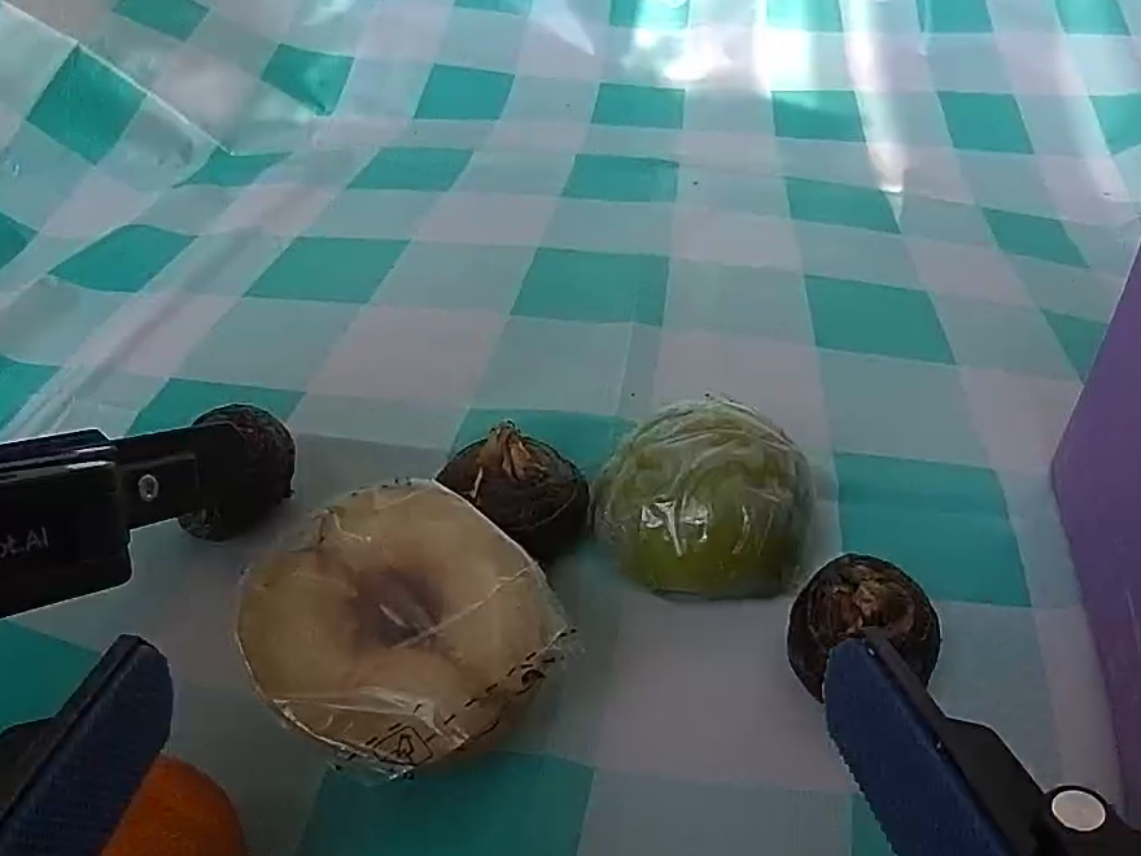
(1) Which has fewer pixel columns between it and the image's right edge: the plastic-wrapped halved pale fruit located at (398, 624) or the wrapped green fruit located at (699, 514)?
Solution: the wrapped green fruit
(2) In the camera's view, should the gripper head left or right to get from the wrapped green fruit located at (699, 514) to the plastic-wrapped halved pale fruit located at (398, 624)?
Solution: left
